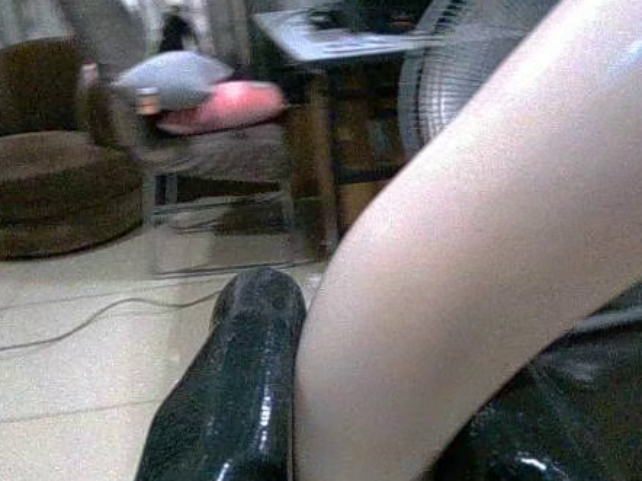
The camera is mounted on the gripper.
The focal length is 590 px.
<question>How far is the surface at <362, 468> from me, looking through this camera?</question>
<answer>0.066 m, roughly.</answer>
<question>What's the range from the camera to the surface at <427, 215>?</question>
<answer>I'd say 0.058 m.</answer>
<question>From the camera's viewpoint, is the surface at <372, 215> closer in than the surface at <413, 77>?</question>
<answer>Yes.</answer>
